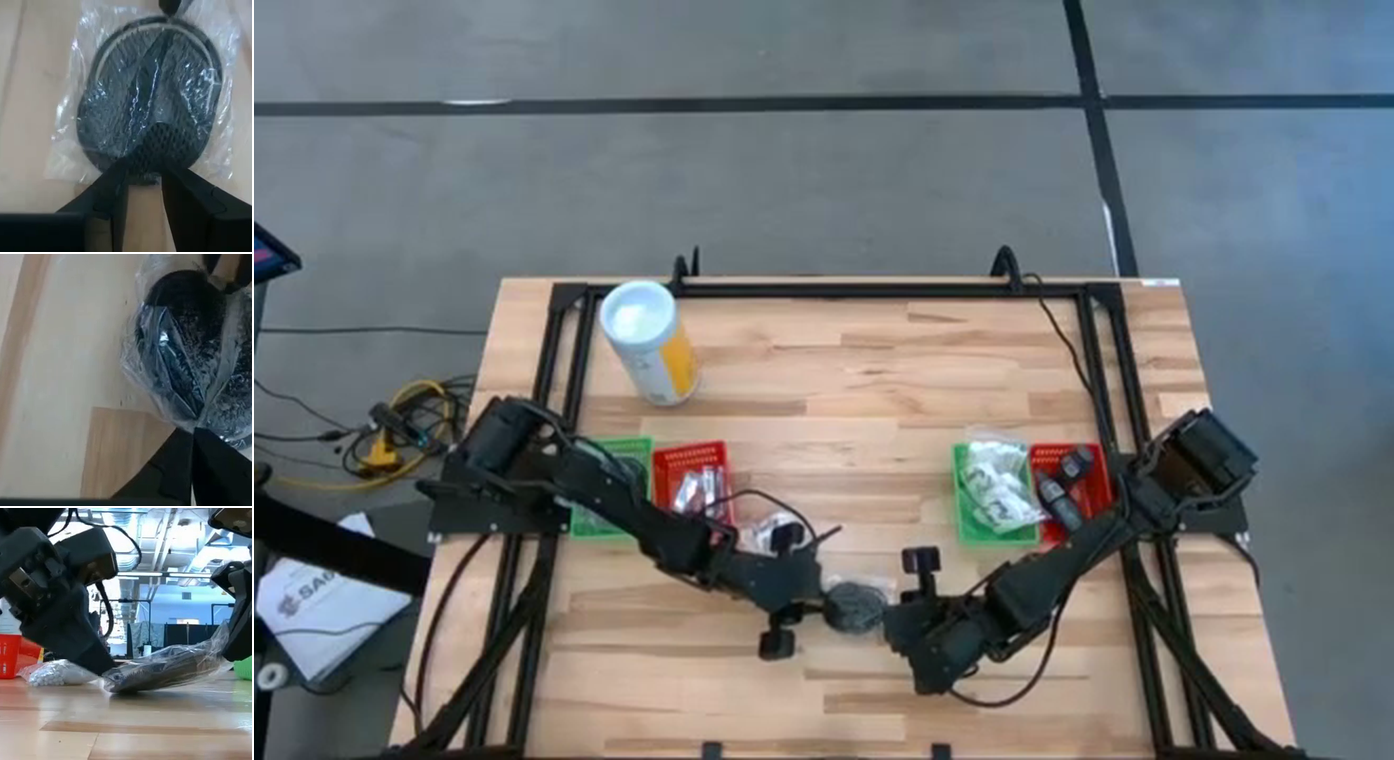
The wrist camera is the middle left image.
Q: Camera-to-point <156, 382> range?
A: roughly 12.6 centimetres
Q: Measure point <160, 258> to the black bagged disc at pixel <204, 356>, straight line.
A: roughly 6.4 centimetres
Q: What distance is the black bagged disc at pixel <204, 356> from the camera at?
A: roughly 13.1 centimetres
